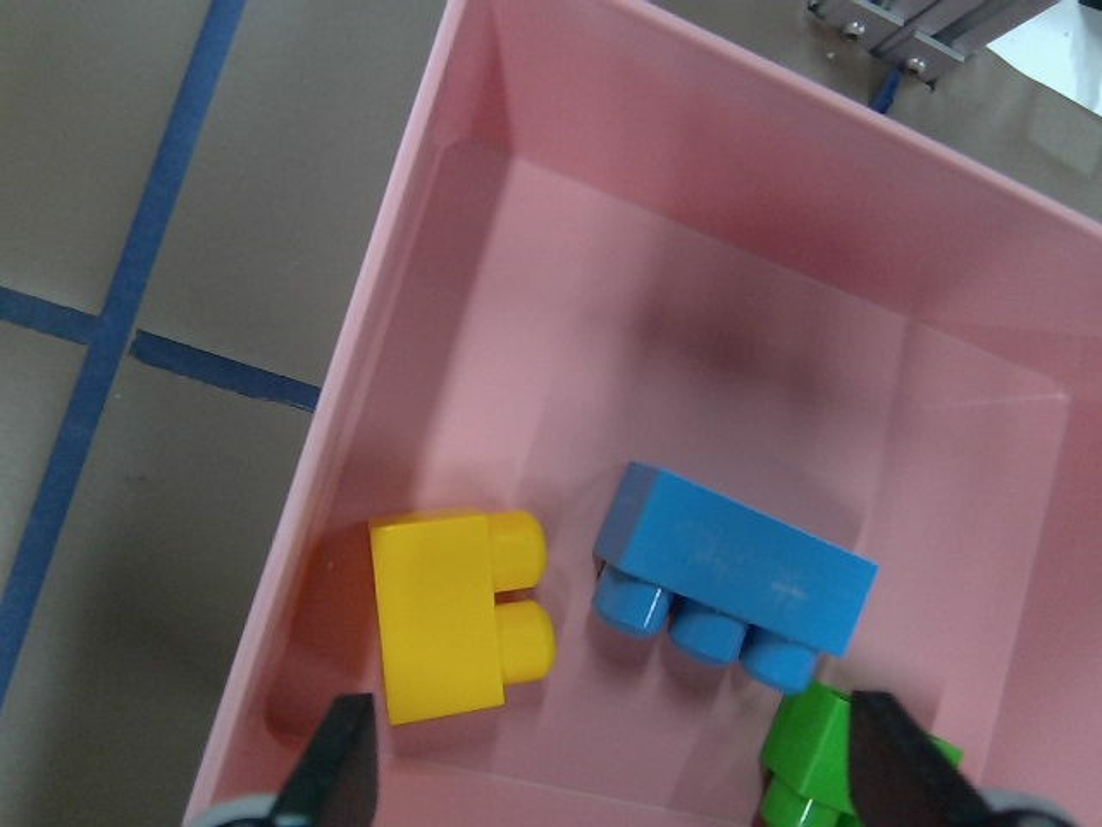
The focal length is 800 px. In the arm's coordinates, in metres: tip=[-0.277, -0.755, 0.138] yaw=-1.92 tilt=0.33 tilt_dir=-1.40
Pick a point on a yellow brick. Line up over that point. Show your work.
Yellow brick: at (445, 622)
Spot straight below the gripper: (500, 604)
Gap right in the image: about -0.020 m
Gap up in the image: about -0.003 m
Image right, in the arm's axes = (cos(yaw), sin(yaw)) = (cos(-1.92), sin(-1.92)) = (-0.342, -0.940)
Image up, in the arm's axes = (-sin(yaw), cos(yaw)) = (0.940, -0.342)
Move = gap right * image right + gap up * image up = -0.020 * (-0.342, -0.940) + (-0.003) * (0.940, -0.342) = (0.004, 0.020) m
New position = tip + move = (-0.277, -0.755) + (0.004, 0.020) = (-0.273, -0.735) m
Length of the move = sqrt(0.004^2 + 0.020^2) = 0.02040 m
Already lined up (within 0.02 m)? 0.02040 >= 0.02, so no
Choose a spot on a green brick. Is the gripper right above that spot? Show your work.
Green brick: at (827, 750)
Spot straight below the gripper: (500, 604)
Gap right in the image: about 0.120 m
Gap up in the image: about -0.061 m
Image right, in the arm's axes = (cos(yaw), sin(yaw)) = (cos(-1.92), sin(-1.92)) = (-0.342, -0.940)
Image up, in the arm's axes = (-sin(yaw), cos(yaw)) = (0.940, -0.342)
Move = gap right * image right + gap up * image up = 0.120 * (-0.342, -0.940) + (-0.061) * (0.940, -0.342) = (-0.098, -0.092) m
New position = tip + move = (-0.277, -0.755) + (-0.098, -0.092) = (-0.375, -0.847) m
Length of the move = sqrt((-0.098)^2 + (-0.092)^2) = 0.134 m
Lined up (within 0.02 m)? 0.134 >= 0.02, so no
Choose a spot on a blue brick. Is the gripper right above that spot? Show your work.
Blue brick: at (741, 578)
Spot straight below the gripper: (500, 604)
Gap right in the image: about 0.084 m
Gap up in the image: about 0.005 m
Image right, in the arm's axes = (cos(yaw), sin(yaw)) = (cos(-1.92), sin(-1.92)) = (-0.342, -0.940)
Image up, in the arm's axes = (-sin(yaw), cos(yaw)) = (0.940, -0.342)
Move = gap right * image right + gap up * image up = 0.084 * (-0.342, -0.940) + 0.005 * (0.940, -0.342) = (-0.024, -0.081) m
New position = tip + move = (-0.277, -0.755) + (-0.024, -0.081) = (-0.301, -0.836) m
Length of the move = sqrt((-0.024)^2 + (-0.081)^2) = 0.084 m
Lined up (within 0.02 m)? 0.084 >= 0.02, so no
